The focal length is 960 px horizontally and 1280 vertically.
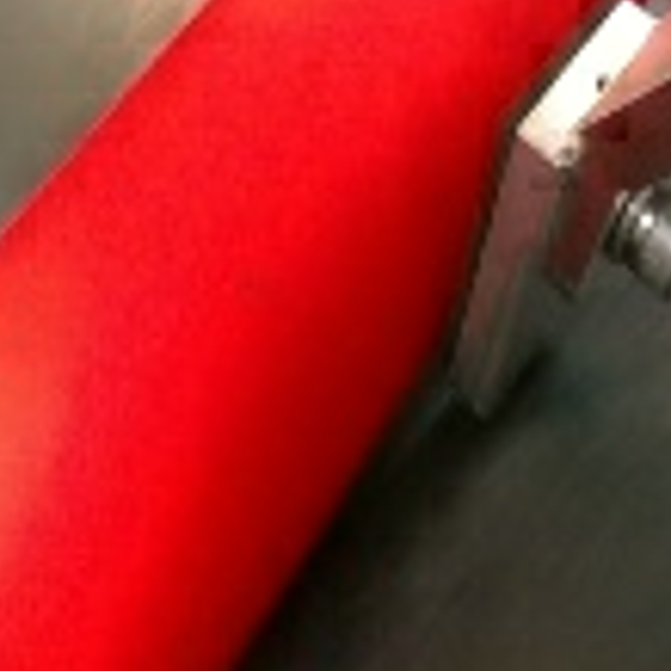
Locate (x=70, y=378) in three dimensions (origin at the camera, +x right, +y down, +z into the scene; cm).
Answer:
(-2.9, 0.4, 10.3)

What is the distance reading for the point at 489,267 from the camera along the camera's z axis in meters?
0.124

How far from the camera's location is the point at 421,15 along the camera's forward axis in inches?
4.93

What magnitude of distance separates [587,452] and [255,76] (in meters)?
0.053

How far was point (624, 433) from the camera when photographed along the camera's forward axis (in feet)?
0.389

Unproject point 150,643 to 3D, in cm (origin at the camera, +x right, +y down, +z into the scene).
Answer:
(-2.0, 2.4, 10.1)

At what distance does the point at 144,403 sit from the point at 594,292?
73mm

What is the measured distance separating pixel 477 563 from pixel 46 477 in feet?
0.166

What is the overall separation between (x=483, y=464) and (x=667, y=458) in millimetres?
26

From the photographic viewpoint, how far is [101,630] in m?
0.098

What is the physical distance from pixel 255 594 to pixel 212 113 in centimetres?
4.5

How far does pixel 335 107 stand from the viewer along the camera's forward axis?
4.72 inches

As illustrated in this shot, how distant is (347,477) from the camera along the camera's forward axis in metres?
0.119

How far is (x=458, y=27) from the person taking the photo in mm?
126

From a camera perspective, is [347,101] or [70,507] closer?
[70,507]

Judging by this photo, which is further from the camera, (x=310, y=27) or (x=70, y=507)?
(x=310, y=27)

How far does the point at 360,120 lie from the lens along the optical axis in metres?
0.119

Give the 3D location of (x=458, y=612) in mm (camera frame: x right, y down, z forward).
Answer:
(14, 23, 112)

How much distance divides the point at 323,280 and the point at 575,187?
3.0 centimetres

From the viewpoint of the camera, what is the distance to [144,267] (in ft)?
0.355

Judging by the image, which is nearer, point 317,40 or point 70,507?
point 70,507
